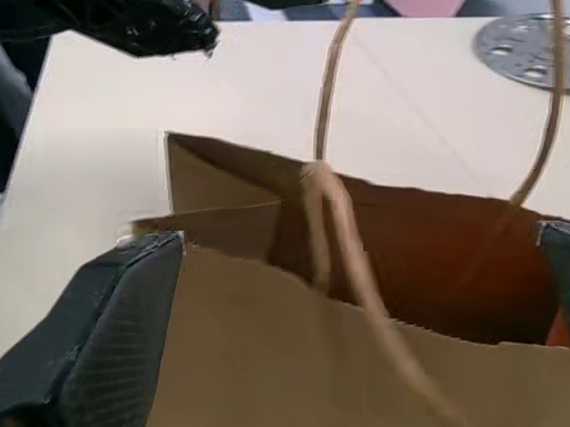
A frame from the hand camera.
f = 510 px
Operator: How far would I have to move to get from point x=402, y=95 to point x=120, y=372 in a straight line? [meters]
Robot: roughly 0.527 m
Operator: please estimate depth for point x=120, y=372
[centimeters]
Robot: I'd estimate 7.2 cm.
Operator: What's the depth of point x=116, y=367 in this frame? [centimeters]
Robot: I'd say 7.1 cm.
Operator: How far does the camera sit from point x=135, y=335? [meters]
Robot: Its depth is about 0.078 m.
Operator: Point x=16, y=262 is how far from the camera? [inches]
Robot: Around 14.0 in.
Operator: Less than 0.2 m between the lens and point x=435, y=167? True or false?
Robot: False
